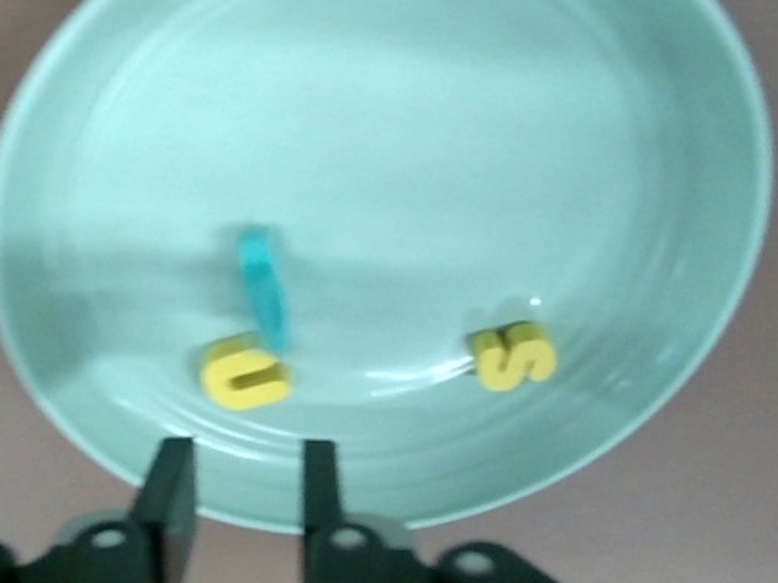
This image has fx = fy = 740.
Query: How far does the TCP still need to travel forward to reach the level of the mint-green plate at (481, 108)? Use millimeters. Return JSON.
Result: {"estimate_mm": 38}
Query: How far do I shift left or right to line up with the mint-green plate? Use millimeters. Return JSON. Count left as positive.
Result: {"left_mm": -58}
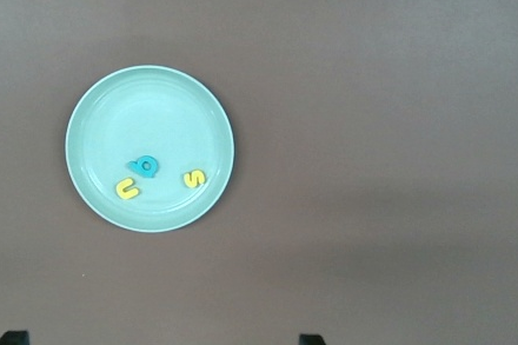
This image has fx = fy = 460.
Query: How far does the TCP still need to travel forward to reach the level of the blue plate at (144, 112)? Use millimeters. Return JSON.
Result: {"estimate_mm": 398}
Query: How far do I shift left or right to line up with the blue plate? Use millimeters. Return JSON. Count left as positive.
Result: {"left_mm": 50}
